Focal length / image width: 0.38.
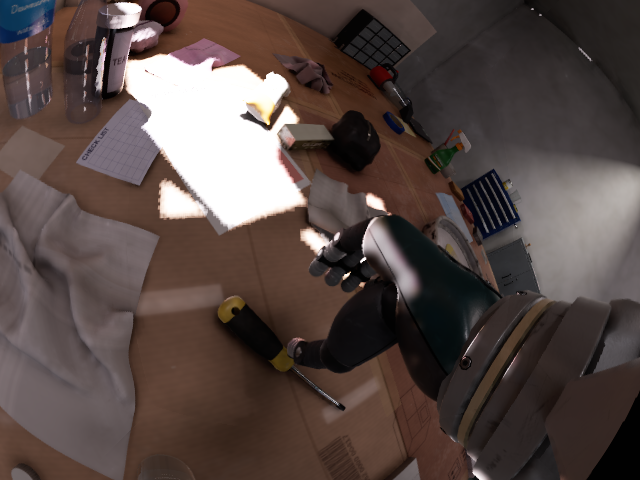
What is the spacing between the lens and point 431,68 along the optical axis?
9.940 feet

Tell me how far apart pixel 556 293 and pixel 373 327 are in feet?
11.753

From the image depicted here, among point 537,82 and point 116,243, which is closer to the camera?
point 116,243

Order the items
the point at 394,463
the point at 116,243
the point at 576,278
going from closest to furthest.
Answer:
the point at 116,243, the point at 394,463, the point at 576,278

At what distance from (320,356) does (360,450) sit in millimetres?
288

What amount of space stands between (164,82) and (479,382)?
533 millimetres

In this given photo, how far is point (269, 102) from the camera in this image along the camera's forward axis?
1.305 feet

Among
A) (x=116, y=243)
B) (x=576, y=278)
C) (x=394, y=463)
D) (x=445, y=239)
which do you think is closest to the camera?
(x=116, y=243)

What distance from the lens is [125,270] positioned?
0.650 feet

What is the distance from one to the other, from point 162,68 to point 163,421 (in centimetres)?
55.8

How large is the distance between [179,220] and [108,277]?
0.110 metres

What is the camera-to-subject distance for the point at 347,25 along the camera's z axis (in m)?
1.084

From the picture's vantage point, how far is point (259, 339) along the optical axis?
0.235 metres

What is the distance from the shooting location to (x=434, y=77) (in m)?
3.089

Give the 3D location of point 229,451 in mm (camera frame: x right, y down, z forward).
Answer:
(-95, 223, 178)

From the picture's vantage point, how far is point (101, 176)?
0.685ft

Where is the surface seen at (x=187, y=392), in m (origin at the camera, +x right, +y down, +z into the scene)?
(-0.133, 0.153, 0.188)

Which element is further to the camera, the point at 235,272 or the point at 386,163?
the point at 386,163

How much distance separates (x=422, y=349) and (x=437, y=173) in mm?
1171

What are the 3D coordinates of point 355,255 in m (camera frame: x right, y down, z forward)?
(0.029, 0.013, 0.199)

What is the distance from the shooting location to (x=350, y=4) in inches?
37.69

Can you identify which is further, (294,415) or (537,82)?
(537,82)

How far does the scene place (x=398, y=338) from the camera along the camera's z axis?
8.4 centimetres
